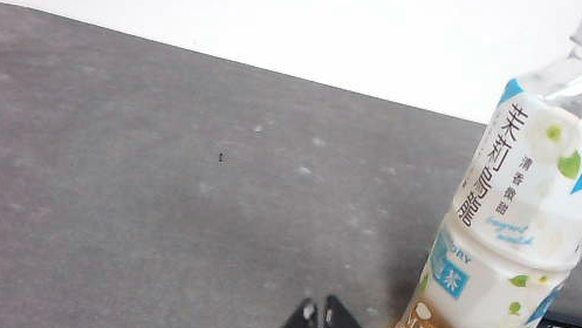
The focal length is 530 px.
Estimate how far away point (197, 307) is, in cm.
30.3
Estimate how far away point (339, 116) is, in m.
0.630
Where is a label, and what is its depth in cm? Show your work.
Pixel: (545, 176)
Endpoints: (509, 256), (574, 116)
Apparent size = sqrt((574 - 509)**2 + (256 - 116)**2) = 154 px
Physical size ~ 6.7 cm
Distance = focal length * physical size / apparent size = 530 * 6.7 / 154 = 23.1 cm
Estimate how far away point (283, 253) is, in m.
0.370
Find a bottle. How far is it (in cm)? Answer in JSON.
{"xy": [559, 150], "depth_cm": 21.5}
